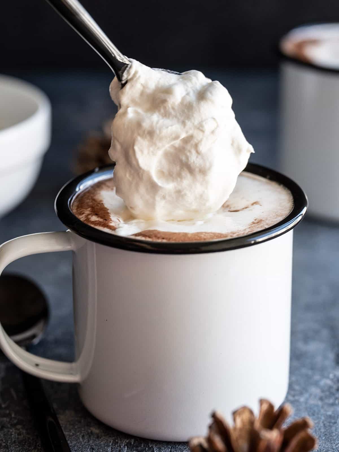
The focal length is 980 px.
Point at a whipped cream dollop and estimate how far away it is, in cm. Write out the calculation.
Position in the image: (174, 143)
Endpoints: (158, 70), (191, 218)
Span in pixels = √((191 - 158)² + (218 - 70)²) = 152 px
True span ≈ 5.2 cm
Depth = focal length × true span / span in pixels = 980 × 5.2 / 152 = 33.5 cm
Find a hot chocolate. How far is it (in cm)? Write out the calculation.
Position in the image: (221, 223)
Endpoints: (76, 214), (290, 209)
Span in pixels = √((290 - 76)² + (214 - 209)²) = 214 px
True span ≈ 7.6 cm
Depth = focal length × true span / span in pixels = 980 × 7.6 / 214 = 34.8 cm
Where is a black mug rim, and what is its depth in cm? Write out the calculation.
Position in the image: (177, 246)
Endpoints: (60, 219), (302, 217)
Span in pixels = √((302 - 60)² + (219 - 217)²) = 242 px
True span ≈ 8.1 cm
Depth = focal length × true span / span in pixels = 980 × 8.1 / 242 = 32.8 cm
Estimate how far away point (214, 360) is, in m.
0.332
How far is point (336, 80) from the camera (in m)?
0.500
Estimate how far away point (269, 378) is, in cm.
34.8
